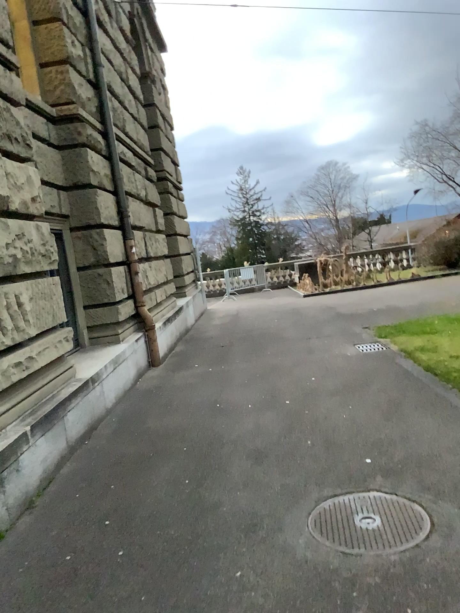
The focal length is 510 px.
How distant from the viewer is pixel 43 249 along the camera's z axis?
456 cm

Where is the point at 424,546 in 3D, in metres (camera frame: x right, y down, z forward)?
(0.96, 1.21, 2.50)

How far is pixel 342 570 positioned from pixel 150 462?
1.90m

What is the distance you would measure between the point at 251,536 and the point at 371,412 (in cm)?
211

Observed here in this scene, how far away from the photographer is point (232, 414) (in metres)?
4.92

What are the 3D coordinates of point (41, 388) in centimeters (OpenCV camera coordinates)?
(-153, 72, 415)

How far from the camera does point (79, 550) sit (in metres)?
2.78

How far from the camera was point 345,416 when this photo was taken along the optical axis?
447 centimetres

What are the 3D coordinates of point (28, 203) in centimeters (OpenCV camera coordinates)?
(-172, -83, 438)

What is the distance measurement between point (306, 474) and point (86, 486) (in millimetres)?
1538

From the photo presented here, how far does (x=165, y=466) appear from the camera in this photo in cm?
380

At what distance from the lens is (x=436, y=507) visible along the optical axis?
9.29 feet

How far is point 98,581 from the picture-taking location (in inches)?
97.8

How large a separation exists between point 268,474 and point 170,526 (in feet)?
2.78

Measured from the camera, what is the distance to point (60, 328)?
476 centimetres

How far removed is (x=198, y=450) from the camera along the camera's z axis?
407 centimetres
